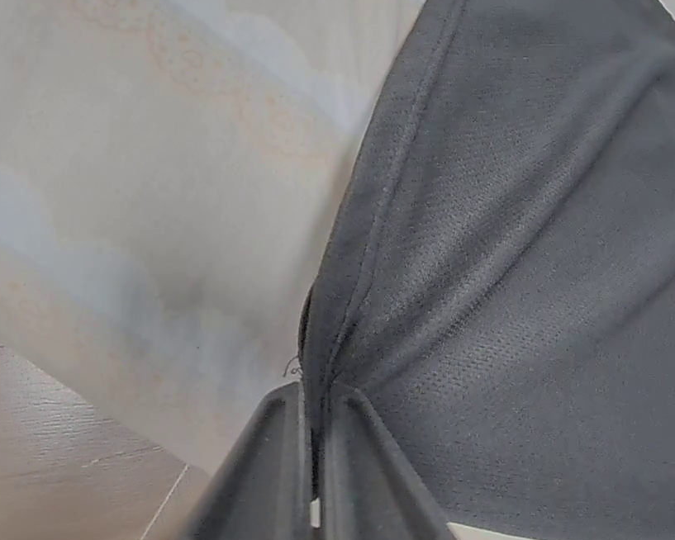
Estimate how far from the lens the point at <301, 58> is.
A: 22.3 cm B: 11.5 cm

B

Find the distance between the point at <353, 91> and the camera.
A: 6.8 cm B: 21.4 cm C: 12.1 cm

C

Can you measure the point at <392, 6> to the point at <390, 271>?
A: 9.6 cm B: 17.8 cm

A

What's the camera's distance to the point at <563, 176>?
A: 28.3 cm B: 15.4 cm

B

Next, the distance between the point at <353, 91> and the point at <301, 58>. (Unit: centimeters)

1.8 cm

What's the z-distance of the point at <319, 290> from the camera?
A: 10.8 cm B: 21.3 cm C: 42.0 cm D: 82.8 cm

A

Can you tell how far the point at <430, 158> is from the camera?
A: 12.8 cm B: 7.3 cm C: 2.3 cm D: 4.1 cm

A

Straight-line distance, the point at <319, 290> to the point at <563, 176>?
A: 11.0 cm B: 5.1 cm

A

